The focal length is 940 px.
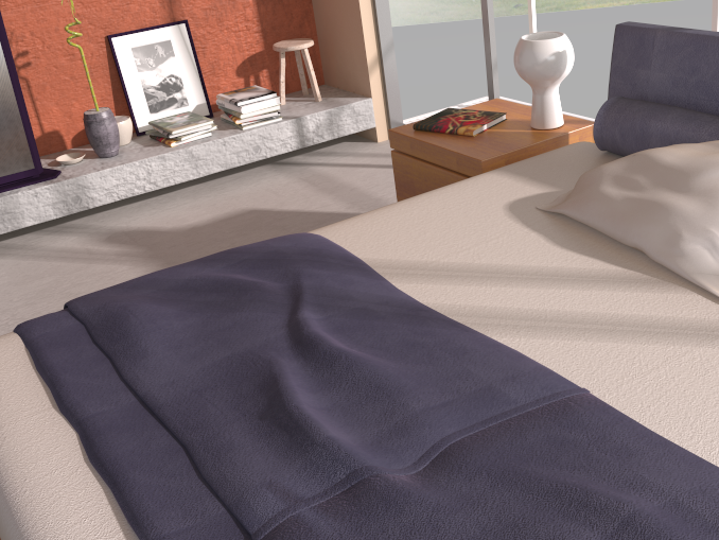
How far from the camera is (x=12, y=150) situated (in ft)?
15.5

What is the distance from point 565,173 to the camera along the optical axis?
3.07 metres

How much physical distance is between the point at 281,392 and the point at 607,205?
112 cm

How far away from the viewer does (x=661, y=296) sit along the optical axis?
220 centimetres

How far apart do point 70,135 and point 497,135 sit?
276cm

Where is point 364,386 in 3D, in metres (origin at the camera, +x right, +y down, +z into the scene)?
(0.01, 0.24, 1.94)

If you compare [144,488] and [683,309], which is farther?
[683,309]

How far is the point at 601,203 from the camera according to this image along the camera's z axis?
256cm

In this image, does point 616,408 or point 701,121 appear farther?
point 701,121

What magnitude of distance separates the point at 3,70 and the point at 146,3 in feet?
3.32

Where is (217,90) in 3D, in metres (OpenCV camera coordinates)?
(-0.83, -1.06, 5.67)

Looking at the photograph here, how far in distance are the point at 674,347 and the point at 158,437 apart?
3.61 ft

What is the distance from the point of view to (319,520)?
1.58 meters

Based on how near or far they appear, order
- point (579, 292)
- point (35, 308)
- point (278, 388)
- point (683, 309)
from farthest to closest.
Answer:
point (35, 308) > point (579, 292) > point (683, 309) > point (278, 388)

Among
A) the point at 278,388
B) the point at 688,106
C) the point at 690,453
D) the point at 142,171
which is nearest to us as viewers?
the point at 690,453

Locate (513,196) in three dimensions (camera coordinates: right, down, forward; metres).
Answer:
(0.48, -0.23, 2.94)

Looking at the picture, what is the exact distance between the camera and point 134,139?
535 centimetres

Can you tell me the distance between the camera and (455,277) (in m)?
2.46

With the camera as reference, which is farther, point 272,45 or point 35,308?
point 272,45

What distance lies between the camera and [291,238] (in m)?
2.81

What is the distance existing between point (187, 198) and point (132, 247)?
0.65 metres

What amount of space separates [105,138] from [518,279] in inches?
126

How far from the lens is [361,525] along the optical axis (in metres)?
1.56
